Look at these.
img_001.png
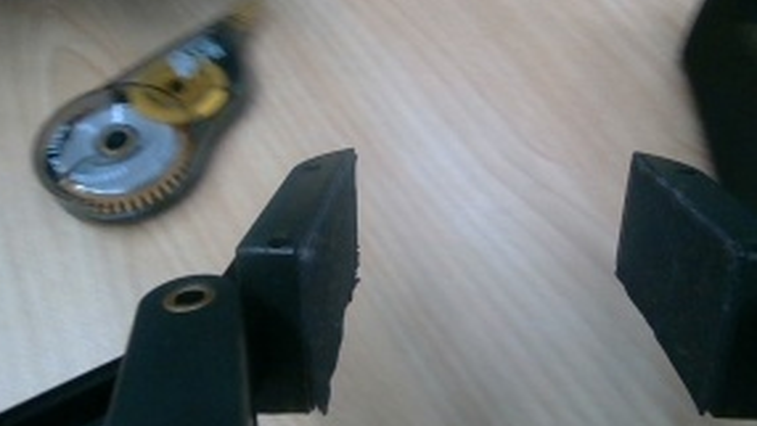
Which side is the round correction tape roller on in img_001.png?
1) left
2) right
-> 1)
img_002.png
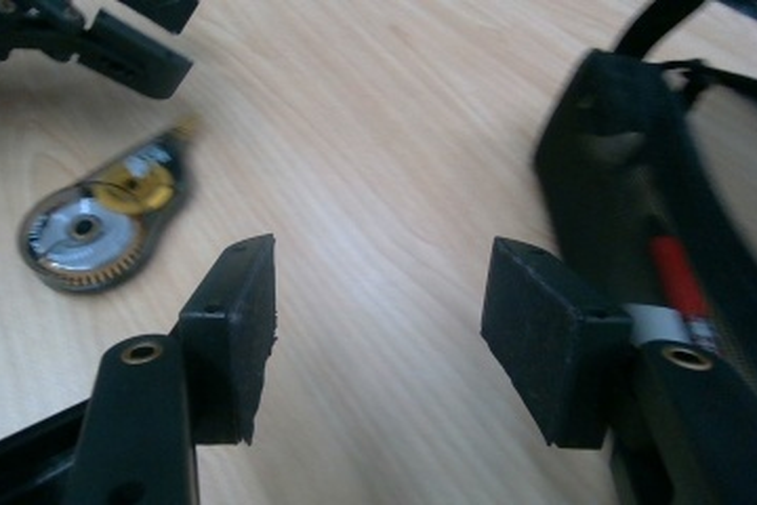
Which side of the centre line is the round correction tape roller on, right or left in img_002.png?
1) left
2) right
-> 1)
